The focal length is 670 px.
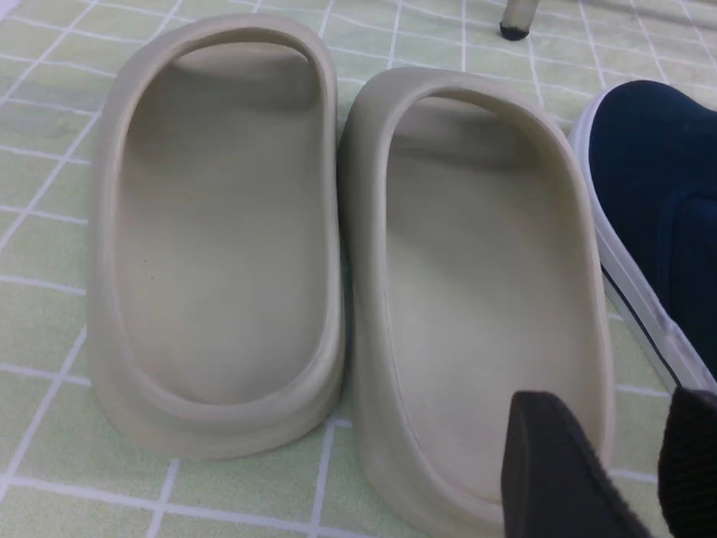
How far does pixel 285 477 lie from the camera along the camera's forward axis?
0.24 meters

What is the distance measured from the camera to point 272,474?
0.24 meters

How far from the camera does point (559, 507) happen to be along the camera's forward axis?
0.09 m

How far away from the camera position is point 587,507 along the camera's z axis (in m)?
0.09

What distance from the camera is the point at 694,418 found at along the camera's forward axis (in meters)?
0.11

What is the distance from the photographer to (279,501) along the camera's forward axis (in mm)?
230

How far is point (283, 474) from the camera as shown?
9.35 inches

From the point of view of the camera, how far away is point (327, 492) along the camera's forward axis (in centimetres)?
24.2

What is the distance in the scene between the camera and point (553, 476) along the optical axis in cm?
9.1
